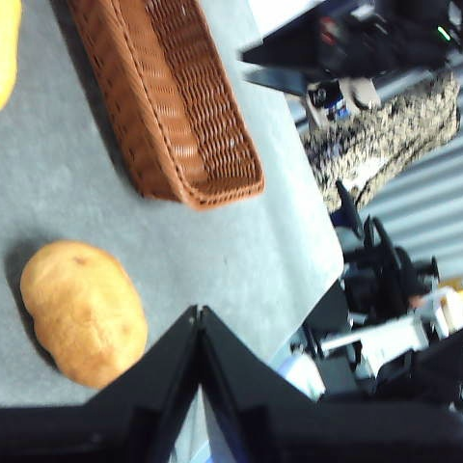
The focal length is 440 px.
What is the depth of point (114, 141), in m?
0.392
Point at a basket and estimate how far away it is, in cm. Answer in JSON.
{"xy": [187, 149], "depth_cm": 48.8}
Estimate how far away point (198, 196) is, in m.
0.368
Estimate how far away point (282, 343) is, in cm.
53.6
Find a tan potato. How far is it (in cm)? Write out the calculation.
Pixel: (80, 298)
Opposite edges: (39, 339), (130, 279)
Span in the image = sqrt((130 - 39)^2 + (339 - 279)^2) = 109 px
Physical span: about 6.1 cm
Depth = focal length * physical span / span in the image = 440 * 6.1 / 109 = 24.6 cm
